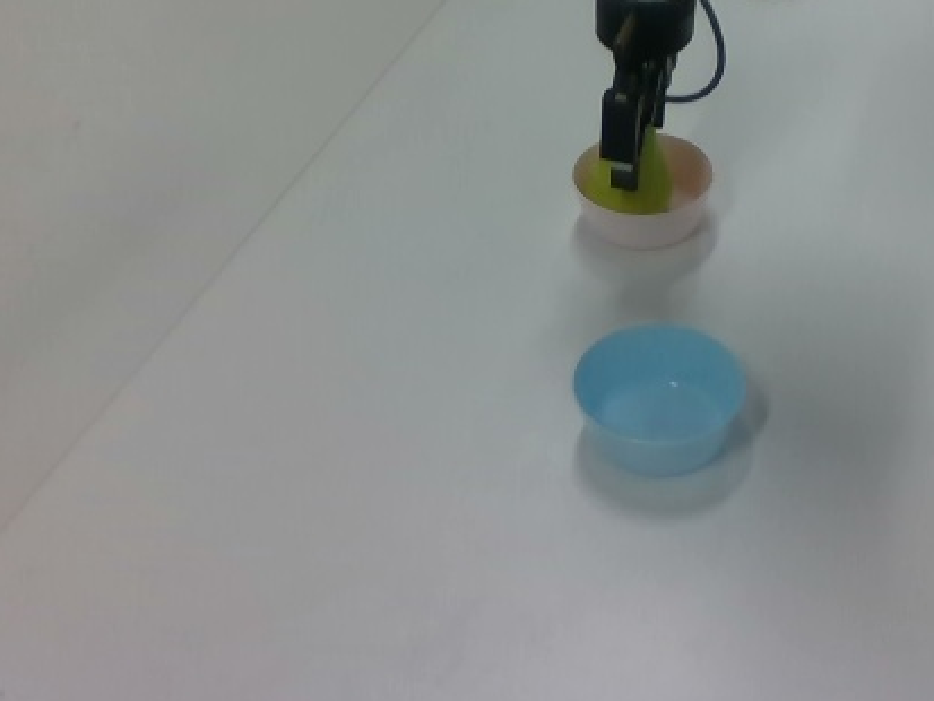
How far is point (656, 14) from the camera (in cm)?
98.6
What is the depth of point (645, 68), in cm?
102.0
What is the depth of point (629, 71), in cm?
101.8
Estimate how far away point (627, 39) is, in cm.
100.3
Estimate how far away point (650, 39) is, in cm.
99.9
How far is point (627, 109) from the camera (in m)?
1.001
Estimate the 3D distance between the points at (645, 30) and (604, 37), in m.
0.036
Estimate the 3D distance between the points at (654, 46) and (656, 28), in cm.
1.6
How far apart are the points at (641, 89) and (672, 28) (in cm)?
5.3
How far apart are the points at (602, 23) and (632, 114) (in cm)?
7.1
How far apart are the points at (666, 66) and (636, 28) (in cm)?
7.8
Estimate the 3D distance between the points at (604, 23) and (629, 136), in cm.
8.5
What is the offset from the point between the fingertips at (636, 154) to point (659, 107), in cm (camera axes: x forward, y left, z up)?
1.4, -2.0, 3.9
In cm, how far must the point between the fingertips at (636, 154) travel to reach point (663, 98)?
5.2
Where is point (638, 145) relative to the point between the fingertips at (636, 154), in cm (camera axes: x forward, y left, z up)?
-7.0, 0.4, 0.6
